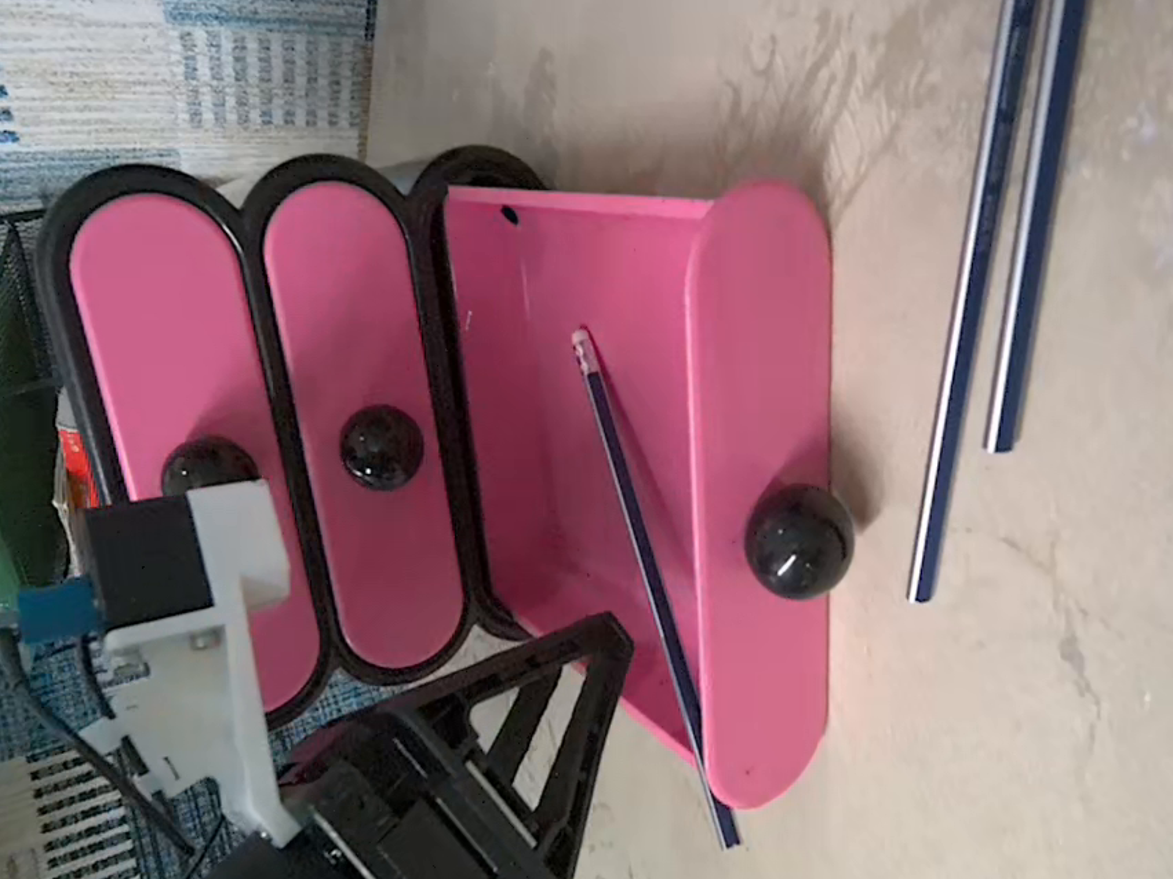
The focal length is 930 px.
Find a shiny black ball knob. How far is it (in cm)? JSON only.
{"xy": [801, 526], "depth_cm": 25.4}
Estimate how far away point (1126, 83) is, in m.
0.182
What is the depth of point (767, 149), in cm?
27.5
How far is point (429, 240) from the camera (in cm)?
37.9
